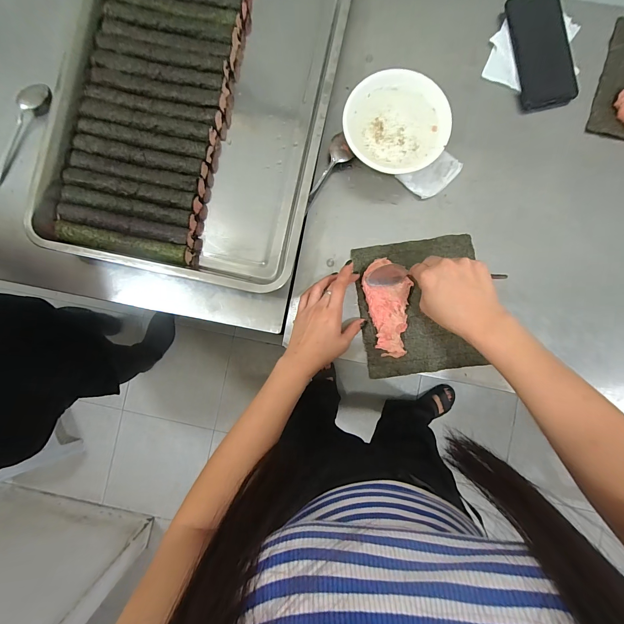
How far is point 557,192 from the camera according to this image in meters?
0.46

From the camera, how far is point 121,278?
454mm

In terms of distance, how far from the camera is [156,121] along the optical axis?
0.45m

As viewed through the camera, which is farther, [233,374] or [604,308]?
[233,374]

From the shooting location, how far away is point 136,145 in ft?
1.46

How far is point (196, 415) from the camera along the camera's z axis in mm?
1186

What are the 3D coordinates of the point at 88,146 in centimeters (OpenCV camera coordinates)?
(-32.6, -23.8, 43.6)

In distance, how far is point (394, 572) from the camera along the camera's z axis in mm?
151

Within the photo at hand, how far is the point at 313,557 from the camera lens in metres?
0.16

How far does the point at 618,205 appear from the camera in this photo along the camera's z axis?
461 millimetres

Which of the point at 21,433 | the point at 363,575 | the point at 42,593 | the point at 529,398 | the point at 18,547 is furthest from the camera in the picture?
the point at 18,547

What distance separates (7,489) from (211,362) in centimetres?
89.1

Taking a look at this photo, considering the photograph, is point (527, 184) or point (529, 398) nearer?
point (529, 398)

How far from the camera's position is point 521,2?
461 mm

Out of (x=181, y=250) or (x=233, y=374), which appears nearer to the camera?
(x=181, y=250)

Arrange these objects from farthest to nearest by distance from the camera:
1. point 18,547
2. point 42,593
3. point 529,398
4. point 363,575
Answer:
point 18,547 → point 42,593 → point 529,398 → point 363,575

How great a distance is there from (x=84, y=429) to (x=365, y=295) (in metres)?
1.30

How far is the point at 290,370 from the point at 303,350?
32 millimetres

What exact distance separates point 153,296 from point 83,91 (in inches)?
12.36

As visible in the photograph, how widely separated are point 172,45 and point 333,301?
450mm

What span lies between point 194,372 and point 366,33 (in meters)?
1.12

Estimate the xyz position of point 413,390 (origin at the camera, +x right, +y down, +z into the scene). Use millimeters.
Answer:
(402, 317, 1200)

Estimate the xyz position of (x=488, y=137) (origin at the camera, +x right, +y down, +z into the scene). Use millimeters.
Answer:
(264, -260, 470)
